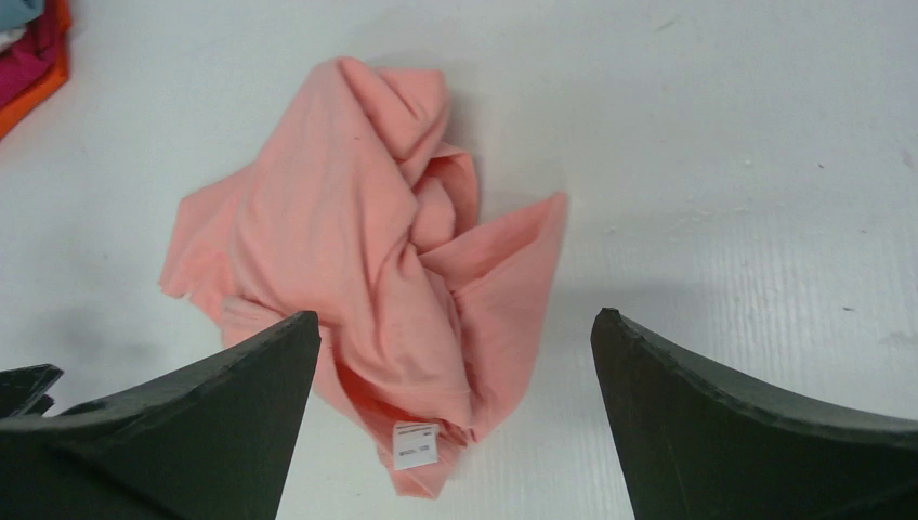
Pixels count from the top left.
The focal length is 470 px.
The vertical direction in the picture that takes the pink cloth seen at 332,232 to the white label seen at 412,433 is down.
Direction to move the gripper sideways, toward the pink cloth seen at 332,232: left.
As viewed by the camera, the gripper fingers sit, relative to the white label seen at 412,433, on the right.
